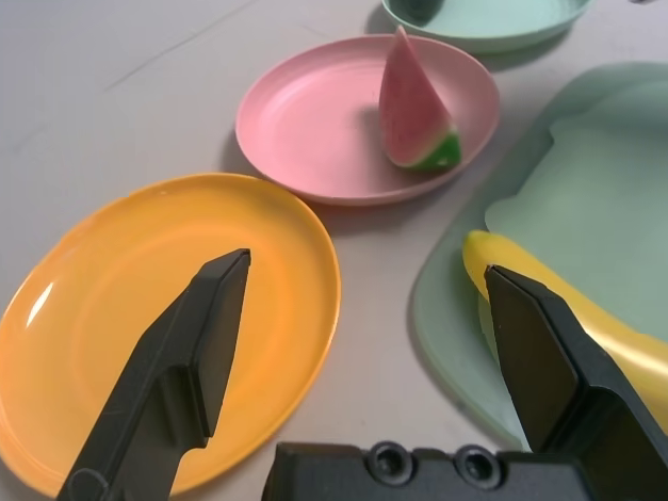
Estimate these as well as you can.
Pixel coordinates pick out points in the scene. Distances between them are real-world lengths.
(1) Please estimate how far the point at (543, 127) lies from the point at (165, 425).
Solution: 30.4cm
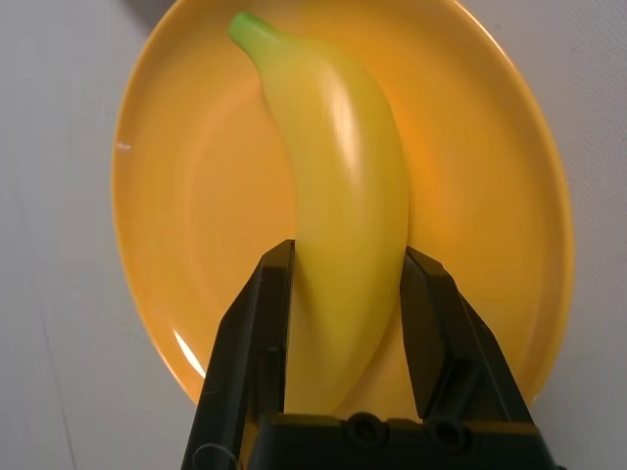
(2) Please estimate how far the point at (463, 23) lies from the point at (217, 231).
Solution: 12.9cm
